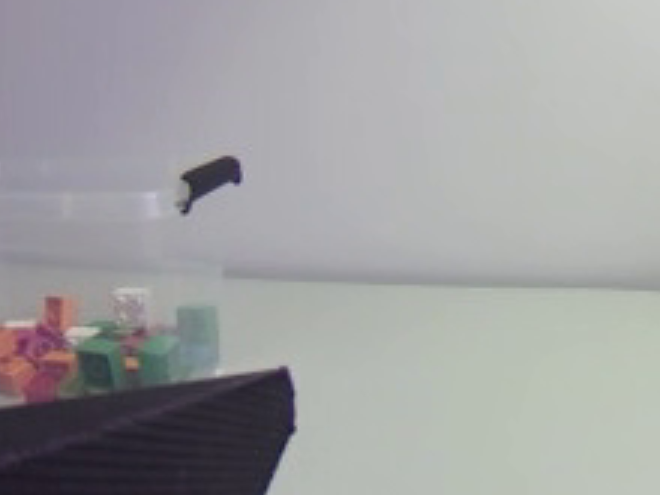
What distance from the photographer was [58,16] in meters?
0.844

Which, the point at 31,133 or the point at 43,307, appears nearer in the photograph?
the point at 43,307

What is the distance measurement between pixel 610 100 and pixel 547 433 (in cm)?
43.3

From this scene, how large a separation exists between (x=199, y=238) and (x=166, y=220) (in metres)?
0.440

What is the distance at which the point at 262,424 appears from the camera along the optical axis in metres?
0.096

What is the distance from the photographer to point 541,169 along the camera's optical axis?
2.480 feet

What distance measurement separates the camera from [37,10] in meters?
0.849

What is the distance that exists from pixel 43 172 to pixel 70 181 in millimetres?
34

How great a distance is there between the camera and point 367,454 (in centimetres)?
45.3

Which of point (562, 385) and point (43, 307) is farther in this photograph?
point (562, 385)

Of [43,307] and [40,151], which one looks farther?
[40,151]

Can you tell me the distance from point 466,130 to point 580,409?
1.256ft

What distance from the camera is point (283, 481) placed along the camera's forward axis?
42.5cm

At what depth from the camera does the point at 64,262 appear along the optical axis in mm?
451

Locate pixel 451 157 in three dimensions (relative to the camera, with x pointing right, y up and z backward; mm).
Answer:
(139, 104, -776)

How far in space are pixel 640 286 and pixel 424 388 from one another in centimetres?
37.8

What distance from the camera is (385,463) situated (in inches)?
17.24

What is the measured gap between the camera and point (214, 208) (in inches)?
33.82

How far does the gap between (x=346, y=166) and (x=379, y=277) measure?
0.142 metres

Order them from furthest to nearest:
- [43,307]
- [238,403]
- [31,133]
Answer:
[31,133], [43,307], [238,403]

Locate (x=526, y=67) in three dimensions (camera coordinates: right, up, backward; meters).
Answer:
(0.217, 0.205, -0.729)

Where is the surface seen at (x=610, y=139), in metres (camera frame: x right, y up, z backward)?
(0.318, 0.125, -0.728)

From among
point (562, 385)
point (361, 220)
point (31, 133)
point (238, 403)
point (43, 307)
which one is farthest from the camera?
point (31, 133)
